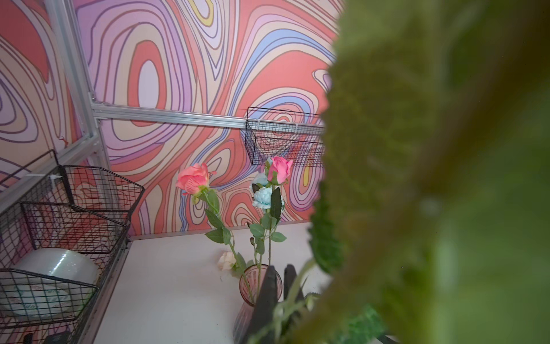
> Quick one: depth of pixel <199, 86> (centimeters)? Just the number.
61.1
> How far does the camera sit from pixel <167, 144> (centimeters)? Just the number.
65.9
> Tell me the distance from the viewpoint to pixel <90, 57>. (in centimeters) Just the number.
50.1
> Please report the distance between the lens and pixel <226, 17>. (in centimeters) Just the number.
55.7
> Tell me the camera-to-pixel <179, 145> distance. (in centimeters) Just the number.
67.2
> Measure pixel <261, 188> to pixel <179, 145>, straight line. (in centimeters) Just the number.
39.5
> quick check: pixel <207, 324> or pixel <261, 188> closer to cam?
pixel <261, 188>
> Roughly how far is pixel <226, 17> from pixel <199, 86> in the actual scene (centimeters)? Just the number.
20.1
